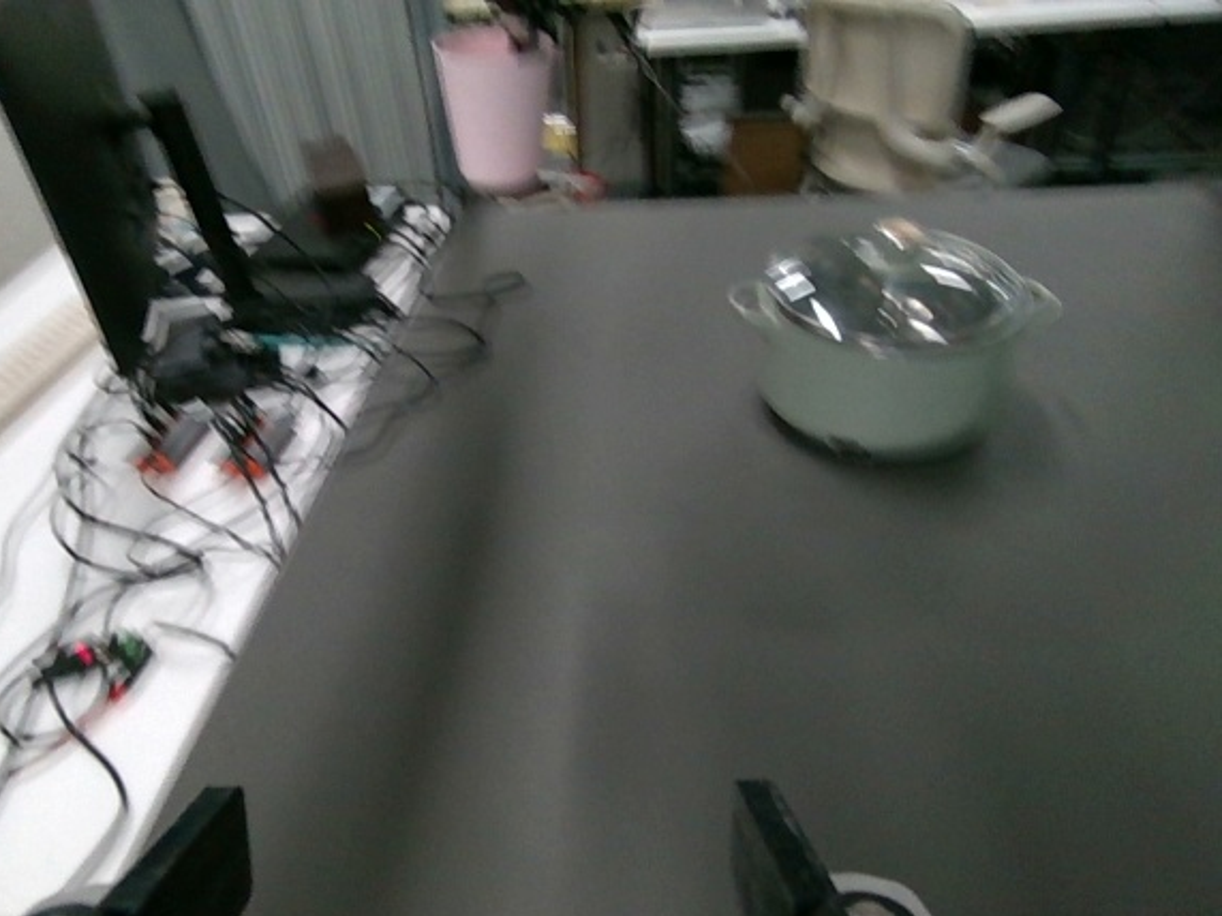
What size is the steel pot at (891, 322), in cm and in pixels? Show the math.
Real size ≈ 26.3 cm
Edges: (772, 266), (999, 407)
Size in the image = √((999 − 772)² + (407 − 266)²) = 267 px
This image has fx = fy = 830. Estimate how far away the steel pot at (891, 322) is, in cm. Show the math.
Depth = focal length × real size / size in the image = 830 × 26.3 / 267 = 81.8 cm
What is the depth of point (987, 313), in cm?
75.7
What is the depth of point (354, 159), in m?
1.284
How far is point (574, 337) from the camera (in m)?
1.064
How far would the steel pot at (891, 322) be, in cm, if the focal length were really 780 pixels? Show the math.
Depth = focal length × real size / size in the image = 780 × 26.3 / 267 = 76.8 cm
